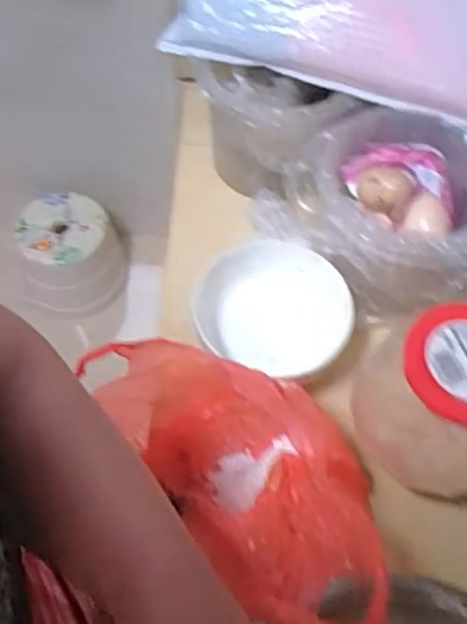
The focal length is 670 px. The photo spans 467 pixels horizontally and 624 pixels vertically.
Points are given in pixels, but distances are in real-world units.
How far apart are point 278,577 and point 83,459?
0.559ft

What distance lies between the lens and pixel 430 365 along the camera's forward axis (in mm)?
507

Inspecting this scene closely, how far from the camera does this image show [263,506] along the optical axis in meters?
0.497

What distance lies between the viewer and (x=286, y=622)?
44.1cm

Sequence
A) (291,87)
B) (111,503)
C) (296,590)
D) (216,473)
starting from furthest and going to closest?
(291,87), (216,473), (296,590), (111,503)

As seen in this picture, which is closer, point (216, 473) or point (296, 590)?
point (296, 590)

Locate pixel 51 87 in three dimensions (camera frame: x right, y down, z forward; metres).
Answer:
(-0.359, -0.446, 1.306)

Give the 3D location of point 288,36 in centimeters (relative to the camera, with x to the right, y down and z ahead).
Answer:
(5.4, -27.4, 65.0)

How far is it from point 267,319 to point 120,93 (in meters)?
0.805

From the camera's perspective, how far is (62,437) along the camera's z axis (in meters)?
0.363

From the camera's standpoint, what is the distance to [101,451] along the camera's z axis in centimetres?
37.4

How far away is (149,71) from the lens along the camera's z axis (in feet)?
4.160

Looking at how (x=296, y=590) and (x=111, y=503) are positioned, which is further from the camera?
(x=296, y=590)

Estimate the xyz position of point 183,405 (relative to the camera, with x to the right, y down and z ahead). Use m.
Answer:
(-0.045, 0.083, 0.610)

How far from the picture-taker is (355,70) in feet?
2.147

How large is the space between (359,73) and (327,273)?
203 millimetres

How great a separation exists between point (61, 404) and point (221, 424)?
26.4 cm

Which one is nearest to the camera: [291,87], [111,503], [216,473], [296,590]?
[111,503]

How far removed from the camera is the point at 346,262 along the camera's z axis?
24.56 inches

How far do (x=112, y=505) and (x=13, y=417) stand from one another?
7.3 centimetres

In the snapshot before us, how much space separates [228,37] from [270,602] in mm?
517

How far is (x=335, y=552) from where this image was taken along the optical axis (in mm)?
504
